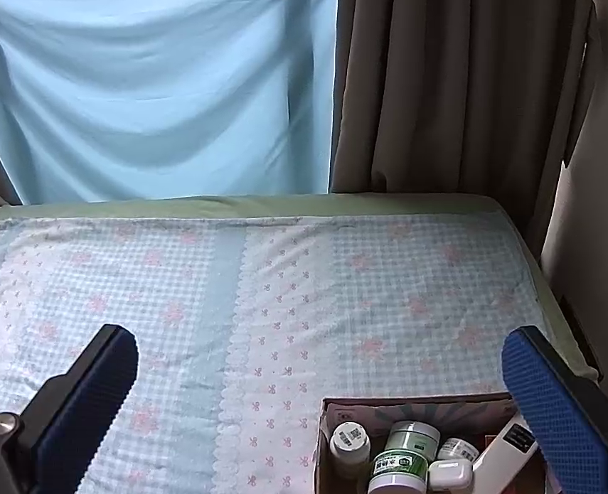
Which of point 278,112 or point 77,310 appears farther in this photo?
point 278,112

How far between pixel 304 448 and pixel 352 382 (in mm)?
130

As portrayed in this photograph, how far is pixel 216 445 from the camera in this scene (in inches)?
22.83

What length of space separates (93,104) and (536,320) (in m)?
1.207

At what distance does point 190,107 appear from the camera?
1.104 m

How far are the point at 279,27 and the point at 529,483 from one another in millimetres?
1059

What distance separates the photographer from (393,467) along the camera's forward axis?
449mm

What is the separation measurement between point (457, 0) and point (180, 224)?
0.755 metres

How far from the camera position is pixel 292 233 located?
90.4 cm

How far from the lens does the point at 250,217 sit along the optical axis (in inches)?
37.00

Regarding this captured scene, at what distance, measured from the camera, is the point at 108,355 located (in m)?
0.099

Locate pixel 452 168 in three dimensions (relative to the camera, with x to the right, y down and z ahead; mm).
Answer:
(359, -185, 1000)

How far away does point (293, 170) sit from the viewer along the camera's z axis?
1.231 meters

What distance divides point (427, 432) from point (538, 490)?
18.7cm

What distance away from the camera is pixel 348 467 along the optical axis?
0.485 meters

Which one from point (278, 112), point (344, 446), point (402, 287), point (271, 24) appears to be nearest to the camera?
point (344, 446)

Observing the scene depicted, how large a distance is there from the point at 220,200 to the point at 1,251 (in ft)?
1.895

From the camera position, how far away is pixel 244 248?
2.898ft

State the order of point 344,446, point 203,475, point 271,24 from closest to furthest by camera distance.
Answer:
1. point 344,446
2. point 203,475
3. point 271,24

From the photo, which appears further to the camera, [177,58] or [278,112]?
[278,112]

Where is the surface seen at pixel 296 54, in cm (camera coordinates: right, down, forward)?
(-2.0, -47.9, 101.4)

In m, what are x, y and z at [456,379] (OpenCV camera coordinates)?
(0.234, 0.210, 0.628)

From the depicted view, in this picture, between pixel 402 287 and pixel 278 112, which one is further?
pixel 278 112
